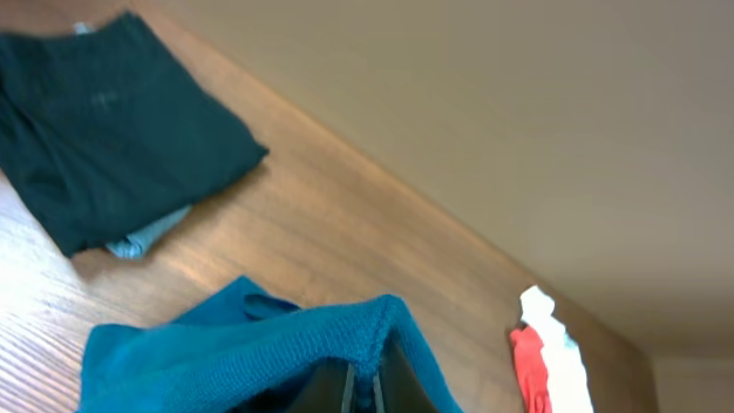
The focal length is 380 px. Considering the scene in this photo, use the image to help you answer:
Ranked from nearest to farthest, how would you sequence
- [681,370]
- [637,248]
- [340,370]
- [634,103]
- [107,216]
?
1. [340,370]
2. [107,216]
3. [634,103]
4. [637,248]
5. [681,370]

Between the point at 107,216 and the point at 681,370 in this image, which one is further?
the point at 681,370

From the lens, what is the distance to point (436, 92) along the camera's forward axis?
0.602 metres

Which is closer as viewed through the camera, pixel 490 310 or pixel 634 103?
pixel 634 103

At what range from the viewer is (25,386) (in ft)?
1.288

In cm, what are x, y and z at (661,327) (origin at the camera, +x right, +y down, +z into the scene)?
(69.8, 28.7, 88.9)

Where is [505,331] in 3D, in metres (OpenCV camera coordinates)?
(0.281, 0.253, 0.767)

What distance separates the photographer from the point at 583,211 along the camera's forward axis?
2.268ft

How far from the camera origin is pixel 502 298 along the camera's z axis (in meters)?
0.802

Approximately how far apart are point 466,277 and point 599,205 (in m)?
0.277

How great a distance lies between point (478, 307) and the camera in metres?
0.758

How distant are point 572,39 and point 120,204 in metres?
0.582

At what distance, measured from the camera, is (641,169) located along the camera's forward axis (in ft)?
1.915

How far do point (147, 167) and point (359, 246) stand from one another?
35.1 cm

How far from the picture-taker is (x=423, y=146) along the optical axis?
0.700 metres

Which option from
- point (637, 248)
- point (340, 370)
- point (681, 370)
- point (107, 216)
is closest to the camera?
point (340, 370)

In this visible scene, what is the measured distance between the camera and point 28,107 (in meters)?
0.430

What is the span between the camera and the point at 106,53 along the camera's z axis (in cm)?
50.8

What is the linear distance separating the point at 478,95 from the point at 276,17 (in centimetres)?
34.0

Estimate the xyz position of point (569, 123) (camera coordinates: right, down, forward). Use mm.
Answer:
(303, -124, 566)

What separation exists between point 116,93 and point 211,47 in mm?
243

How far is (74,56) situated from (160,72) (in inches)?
3.86

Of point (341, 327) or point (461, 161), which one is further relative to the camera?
point (461, 161)
